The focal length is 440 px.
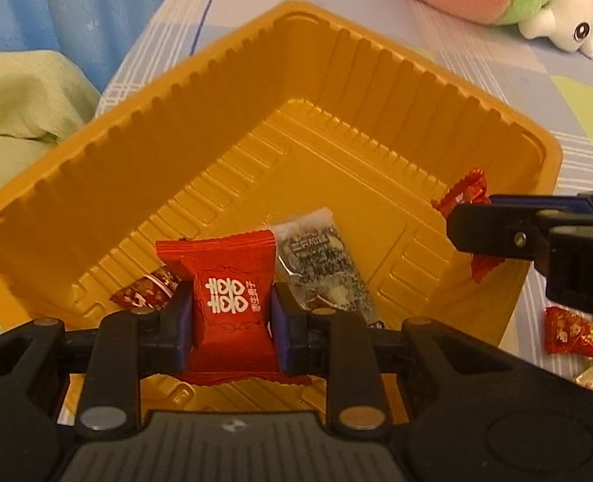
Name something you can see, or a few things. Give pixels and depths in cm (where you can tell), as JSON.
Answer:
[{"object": "small brown-red candy", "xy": [145, 291], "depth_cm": 21.0}, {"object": "clear packet", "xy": [319, 263]}, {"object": "flat red candy", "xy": [230, 313], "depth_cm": 13.9}]

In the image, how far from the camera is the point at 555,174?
22.4 cm

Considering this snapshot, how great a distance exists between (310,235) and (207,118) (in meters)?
0.096

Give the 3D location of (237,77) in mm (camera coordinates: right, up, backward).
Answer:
(-36, 101, -260)

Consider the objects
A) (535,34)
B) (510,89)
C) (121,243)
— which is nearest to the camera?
(121,243)

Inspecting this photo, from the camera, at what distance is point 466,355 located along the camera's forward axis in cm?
8.8

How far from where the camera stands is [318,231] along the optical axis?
23.3cm

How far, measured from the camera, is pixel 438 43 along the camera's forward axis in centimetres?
40.2

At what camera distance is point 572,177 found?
319 mm

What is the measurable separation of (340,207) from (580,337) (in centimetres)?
17.6

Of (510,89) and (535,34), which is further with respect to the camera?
(535,34)

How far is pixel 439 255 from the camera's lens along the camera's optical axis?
26.2 centimetres

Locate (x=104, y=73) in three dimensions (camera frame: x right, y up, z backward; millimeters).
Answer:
(-372, 325, -761)

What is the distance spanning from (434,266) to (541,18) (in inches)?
14.18

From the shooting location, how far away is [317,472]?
54mm

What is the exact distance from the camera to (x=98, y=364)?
2.99 inches

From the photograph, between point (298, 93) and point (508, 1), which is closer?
point (298, 93)

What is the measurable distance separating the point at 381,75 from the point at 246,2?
216 millimetres
